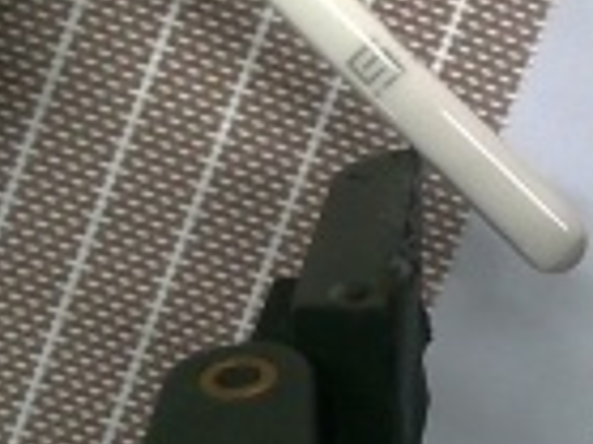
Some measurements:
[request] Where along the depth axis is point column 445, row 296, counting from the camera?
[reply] 5.5in
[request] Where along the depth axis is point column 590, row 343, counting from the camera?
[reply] 5.4in
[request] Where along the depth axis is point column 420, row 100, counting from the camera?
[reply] 3.6in
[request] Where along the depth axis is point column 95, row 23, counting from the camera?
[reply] 5.5in
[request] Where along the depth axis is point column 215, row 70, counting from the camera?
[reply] 5.4in
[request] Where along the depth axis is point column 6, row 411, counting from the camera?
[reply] 5.8in
